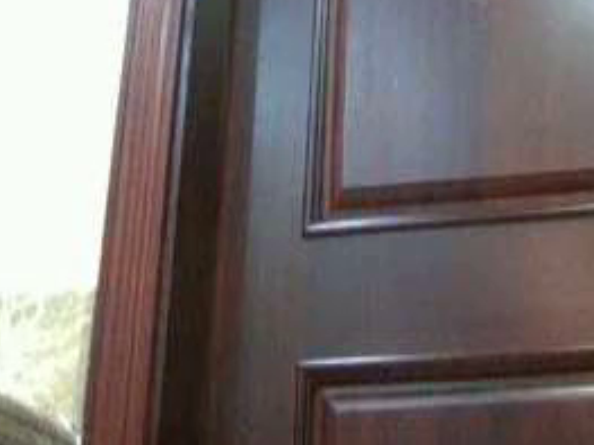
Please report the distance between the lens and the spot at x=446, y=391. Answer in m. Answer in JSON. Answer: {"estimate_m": 0.841}
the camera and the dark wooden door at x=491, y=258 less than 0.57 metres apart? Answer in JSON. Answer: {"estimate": false}
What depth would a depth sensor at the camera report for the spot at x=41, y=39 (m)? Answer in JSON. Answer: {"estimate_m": 1.070}
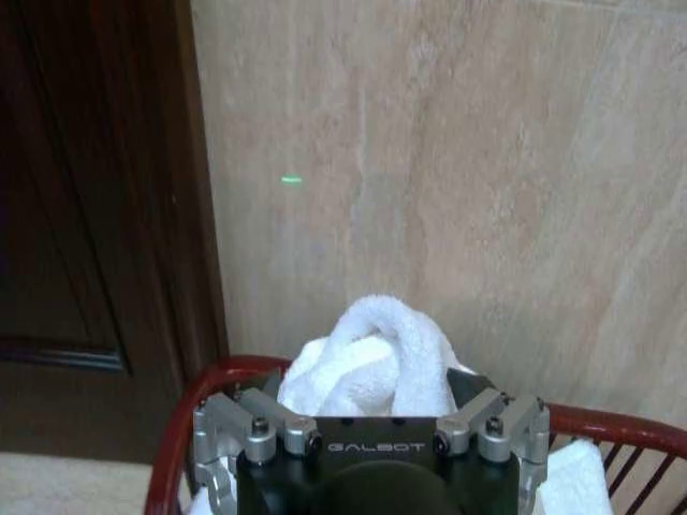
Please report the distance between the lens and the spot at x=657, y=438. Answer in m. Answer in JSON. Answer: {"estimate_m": 0.274}
